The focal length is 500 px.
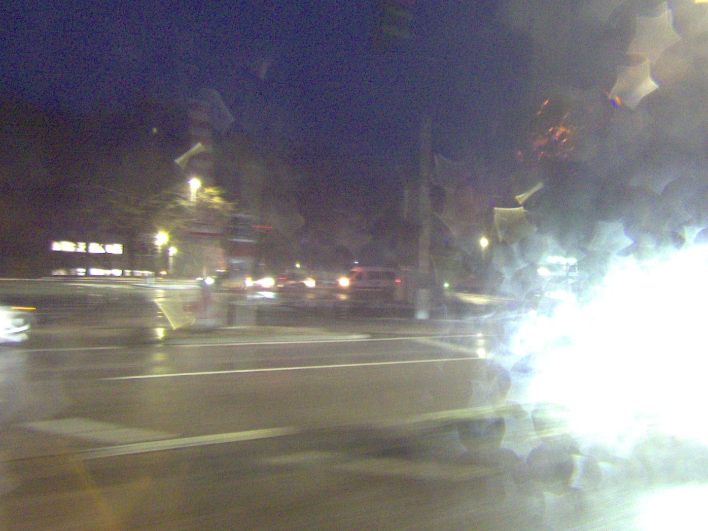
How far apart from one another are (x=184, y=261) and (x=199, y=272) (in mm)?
424

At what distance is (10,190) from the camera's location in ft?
145

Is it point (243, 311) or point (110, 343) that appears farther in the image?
point (243, 311)

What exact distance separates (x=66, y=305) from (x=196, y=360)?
9.40 metres

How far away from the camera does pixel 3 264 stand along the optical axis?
140ft

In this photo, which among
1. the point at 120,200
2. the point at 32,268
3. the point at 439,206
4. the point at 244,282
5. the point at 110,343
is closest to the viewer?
the point at 110,343

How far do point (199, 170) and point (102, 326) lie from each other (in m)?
4.63

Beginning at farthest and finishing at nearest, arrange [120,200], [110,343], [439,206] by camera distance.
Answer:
1. [120,200]
2. [439,206]
3. [110,343]

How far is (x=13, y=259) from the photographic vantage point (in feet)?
140

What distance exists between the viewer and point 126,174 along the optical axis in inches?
1785

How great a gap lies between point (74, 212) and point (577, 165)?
148 feet

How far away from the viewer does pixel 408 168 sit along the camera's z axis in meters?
19.6

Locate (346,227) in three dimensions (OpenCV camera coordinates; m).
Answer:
(-0.79, -3.95, 54.46)

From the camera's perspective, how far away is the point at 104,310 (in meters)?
18.0

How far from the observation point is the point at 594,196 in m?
41.1

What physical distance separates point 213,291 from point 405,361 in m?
5.79

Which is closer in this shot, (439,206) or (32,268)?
(439,206)

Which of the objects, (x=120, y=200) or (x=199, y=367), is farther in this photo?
(x=120, y=200)

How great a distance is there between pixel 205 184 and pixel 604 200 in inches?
1551

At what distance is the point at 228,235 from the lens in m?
12.7

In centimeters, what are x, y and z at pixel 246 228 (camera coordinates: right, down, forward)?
(-265, -88, 1271)

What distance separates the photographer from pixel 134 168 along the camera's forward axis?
47174mm

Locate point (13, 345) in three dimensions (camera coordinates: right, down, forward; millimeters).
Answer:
(-6457, 1472, 10083)
